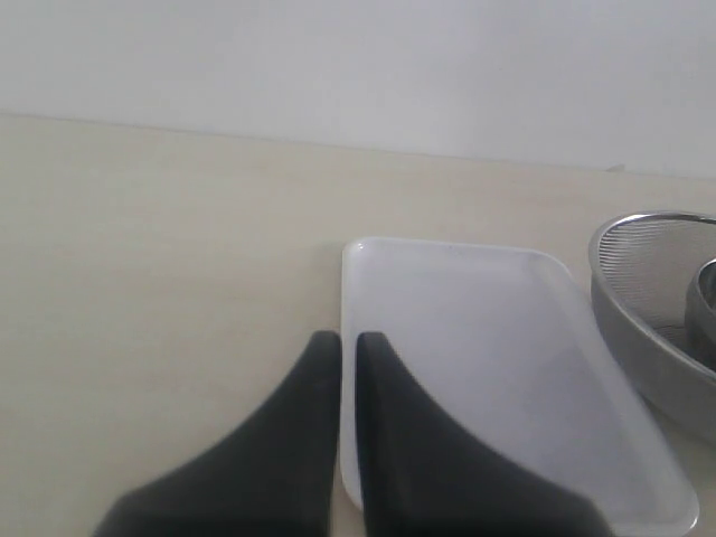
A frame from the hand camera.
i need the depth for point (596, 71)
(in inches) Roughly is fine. 24in.
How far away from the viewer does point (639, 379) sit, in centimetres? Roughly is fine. 34cm.
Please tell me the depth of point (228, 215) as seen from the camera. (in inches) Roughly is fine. 19in.
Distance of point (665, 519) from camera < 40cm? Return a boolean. True
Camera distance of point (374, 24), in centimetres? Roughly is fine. 56cm.
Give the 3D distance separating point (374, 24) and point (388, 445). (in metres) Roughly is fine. 0.55m.
